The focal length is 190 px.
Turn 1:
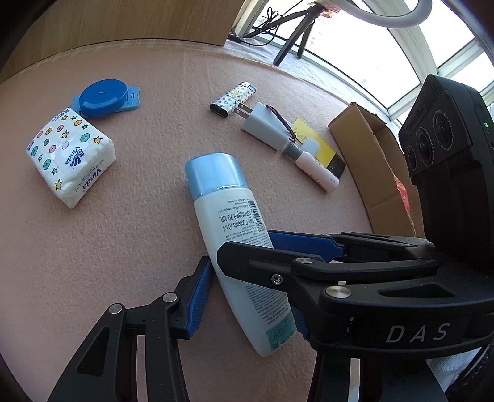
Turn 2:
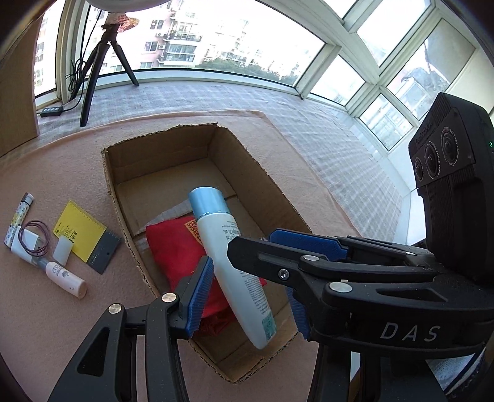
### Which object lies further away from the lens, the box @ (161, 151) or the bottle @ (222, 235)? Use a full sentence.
Depth comparison of the box @ (161, 151) and the bottle @ (222, 235): the farther is the box.

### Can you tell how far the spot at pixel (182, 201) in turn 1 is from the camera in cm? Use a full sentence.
The spot at pixel (182, 201) in turn 1 appears at a camera distance of 13.4 cm.

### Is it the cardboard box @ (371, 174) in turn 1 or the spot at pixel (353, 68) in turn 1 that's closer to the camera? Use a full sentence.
Weighing the cardboard box @ (371, 174) in turn 1 against the spot at pixel (353, 68) in turn 1 for camera distance, the nearer is the cardboard box @ (371, 174) in turn 1.

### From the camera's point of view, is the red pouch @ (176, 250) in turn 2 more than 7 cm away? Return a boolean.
True

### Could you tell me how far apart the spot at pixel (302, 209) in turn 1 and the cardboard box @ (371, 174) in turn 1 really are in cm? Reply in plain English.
Straight-line distance, the spot at pixel (302, 209) in turn 1 to the cardboard box @ (371, 174) in turn 1: 13.2 cm.

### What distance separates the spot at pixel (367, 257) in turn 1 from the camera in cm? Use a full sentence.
The spot at pixel (367, 257) in turn 1 lies at roughly 10.8 cm from the camera.

